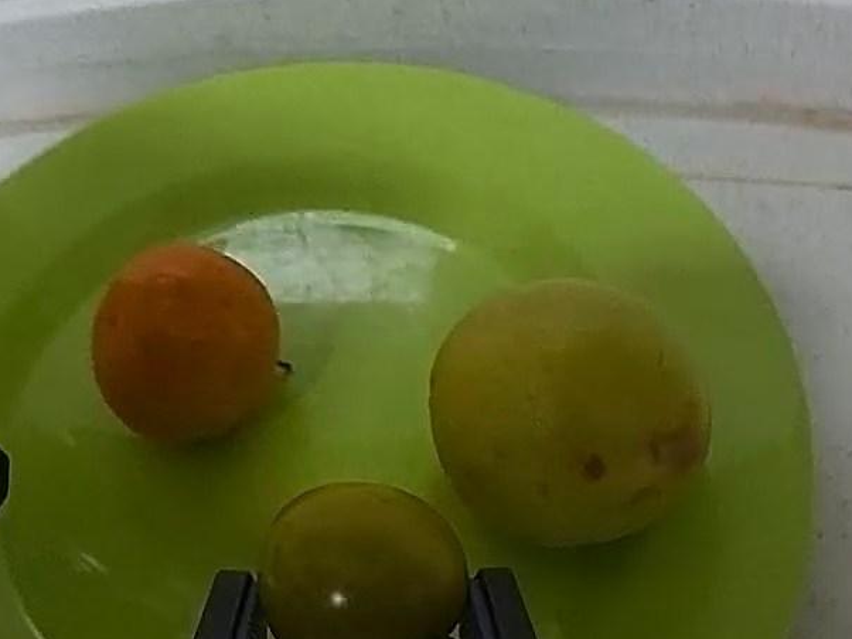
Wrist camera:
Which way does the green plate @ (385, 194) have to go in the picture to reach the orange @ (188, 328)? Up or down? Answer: down
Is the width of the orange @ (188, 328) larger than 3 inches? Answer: no
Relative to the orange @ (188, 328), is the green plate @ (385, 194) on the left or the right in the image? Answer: right
